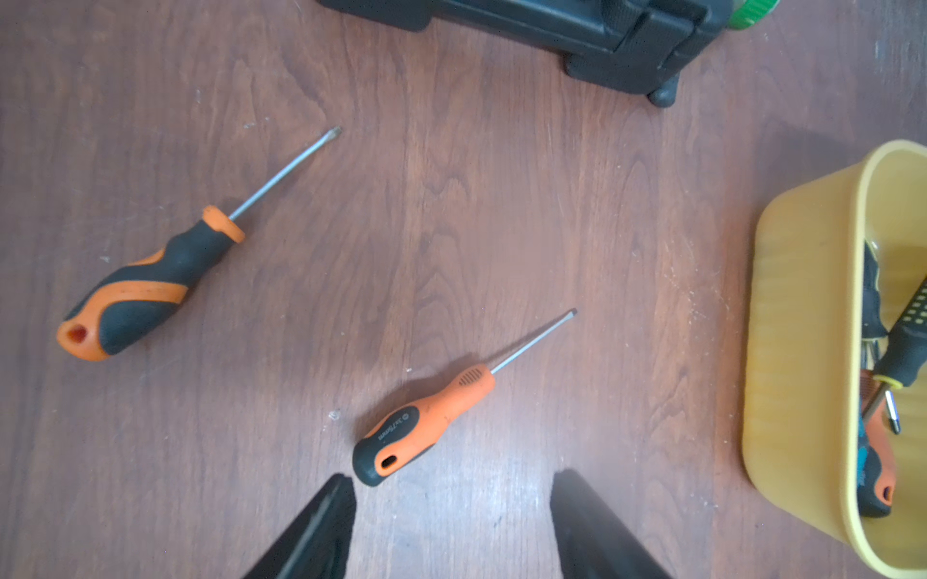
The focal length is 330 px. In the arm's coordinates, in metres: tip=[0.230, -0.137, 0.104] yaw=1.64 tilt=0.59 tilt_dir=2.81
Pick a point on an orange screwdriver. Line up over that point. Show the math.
Orange screwdriver: pixel (407, 433)
Spot straight below the gripper: (420, 415)
Offset right in the image ≈ -0.006 m
Offset up in the image ≈ -0.007 m
Image right, in the arm's axes = (cos(yaw), sin(yaw)) = (cos(1.64), sin(1.64)) = (-0.069, 0.998)
Image up, in the arm's axes = (-sin(yaw), cos(yaw)) = (-0.998, -0.069)
Move = offset right × image right + offset up × image up = -0.006 × (-0.069, 0.998) + (-0.007) × (-0.998, -0.069) = (0.007, -0.006) m
Goal = tip + move = (0.230, -0.137) + (0.007, -0.006) = (0.237, -0.143) m
Distance to move = √(0.007² + (-0.006)²) = 0.009 m
Already lined up (within 0.02 m)? 0.009 < 0.02, so yes
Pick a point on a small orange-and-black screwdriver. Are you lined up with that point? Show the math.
Small orange-and-black screwdriver: pixel (140, 294)
Spot straight below the gripper: (420, 415)
Offset right in the image ≈ -0.120 m
Offset up in the image ≈ 0.057 m
Image right, in the arm's axes = (cos(yaw), sin(yaw)) = (cos(1.64), sin(1.64)) = (-0.069, 0.998)
Image up, in the arm's axes = (-sin(yaw), cos(yaw)) = (-0.998, -0.069)
Move = offset right × image right + offset up × image up = -0.120 × (-0.069, 0.998) + 0.057 × (-0.998, -0.069) = (-0.049, -0.124) m
Goal = tip + move = (0.230, -0.137) + (-0.049, -0.124) = (0.181, -0.261) m
Distance to move = √((-0.049)² + (-0.124)²) = 0.133 m
Lined up (within 0.02 m)? 0.133 ≥ 0.02, so no
